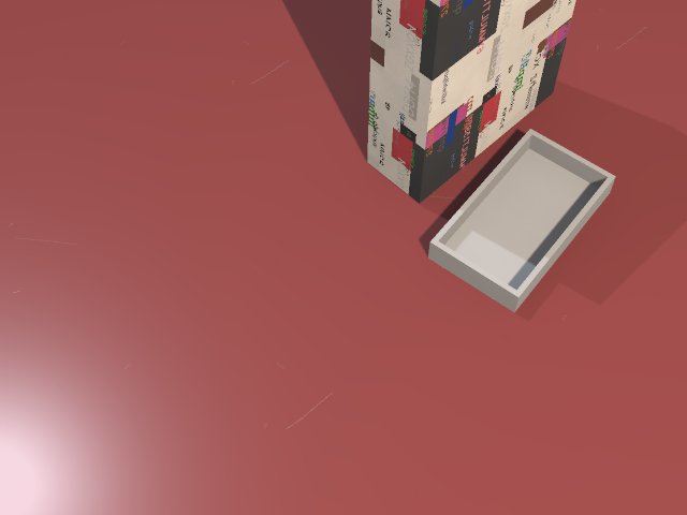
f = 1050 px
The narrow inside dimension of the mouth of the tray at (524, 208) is 44 mm.
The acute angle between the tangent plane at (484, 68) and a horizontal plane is 90°.
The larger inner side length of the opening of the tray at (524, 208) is 82 mm.
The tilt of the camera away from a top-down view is 33°.
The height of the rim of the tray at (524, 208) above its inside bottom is 11 mm.
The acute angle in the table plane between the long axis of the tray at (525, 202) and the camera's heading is 38°.
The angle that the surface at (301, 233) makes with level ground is 0°.
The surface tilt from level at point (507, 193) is 0°.
